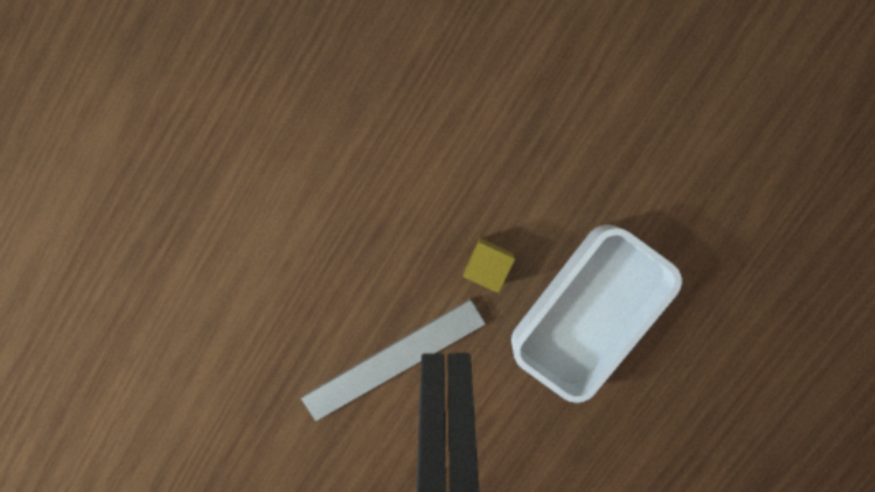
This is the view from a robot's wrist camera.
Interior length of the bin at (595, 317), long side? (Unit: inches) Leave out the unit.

3.9

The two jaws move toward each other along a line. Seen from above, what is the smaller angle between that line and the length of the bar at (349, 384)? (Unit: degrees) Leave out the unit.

31

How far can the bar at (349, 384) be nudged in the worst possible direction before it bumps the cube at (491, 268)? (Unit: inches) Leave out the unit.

0.6

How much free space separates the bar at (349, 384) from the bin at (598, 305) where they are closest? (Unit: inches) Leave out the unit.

0.8

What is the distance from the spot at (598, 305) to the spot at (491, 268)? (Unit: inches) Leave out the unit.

3.1

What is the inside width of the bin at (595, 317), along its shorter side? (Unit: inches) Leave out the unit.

2.0

